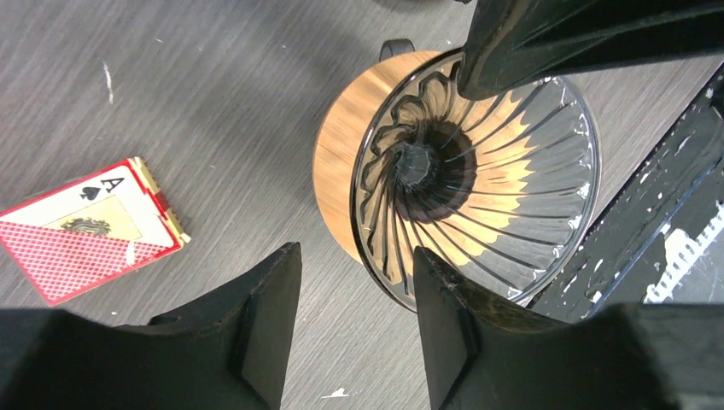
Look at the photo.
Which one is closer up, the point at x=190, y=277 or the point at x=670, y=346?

the point at x=670, y=346

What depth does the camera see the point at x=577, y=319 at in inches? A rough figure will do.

roughly 14 inches

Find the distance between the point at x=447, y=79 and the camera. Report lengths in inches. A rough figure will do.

roughly 6 inches

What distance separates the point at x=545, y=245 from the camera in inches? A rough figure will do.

roughly 7 inches

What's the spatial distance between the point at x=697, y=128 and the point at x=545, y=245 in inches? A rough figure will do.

roughly 12 inches

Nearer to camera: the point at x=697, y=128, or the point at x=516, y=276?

the point at x=516, y=276

